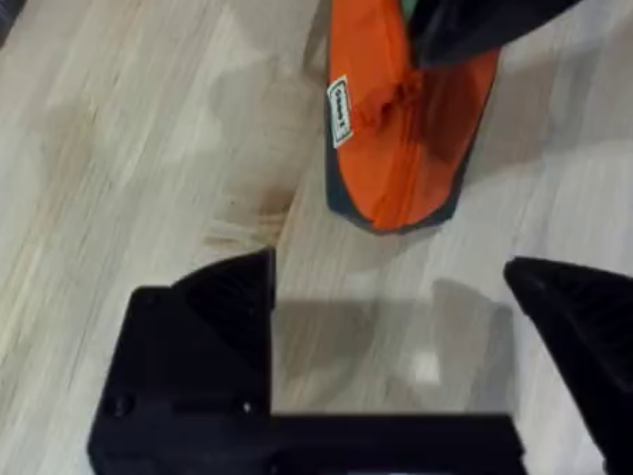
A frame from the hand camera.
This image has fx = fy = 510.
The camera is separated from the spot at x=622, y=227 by 33.3 centimetres.
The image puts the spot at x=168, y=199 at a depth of 32.7 centimetres.
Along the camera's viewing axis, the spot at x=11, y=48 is 34.8 centimetres out.
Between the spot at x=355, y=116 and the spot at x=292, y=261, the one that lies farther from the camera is the spot at x=292, y=261.
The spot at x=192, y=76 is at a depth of 34.6 centimetres.
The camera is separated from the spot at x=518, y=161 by 34.0 centimetres.
